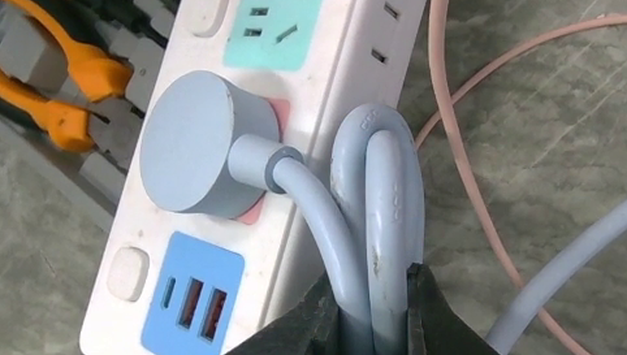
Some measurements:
which nearer point [507, 44] vs point [46, 76] ... point [507, 44]
which nearer point [311, 221] vs point [623, 323] ... point [311, 221]
line length point [311, 221] to point [566, 47] ... 13.7 centimetres
point [409, 82] distance from viewpoint ... 22.7 centimetres
depth reading for point [566, 47] ... 20.2 centimetres
sensor-to-point [511, 124] distance ... 20.8 centimetres
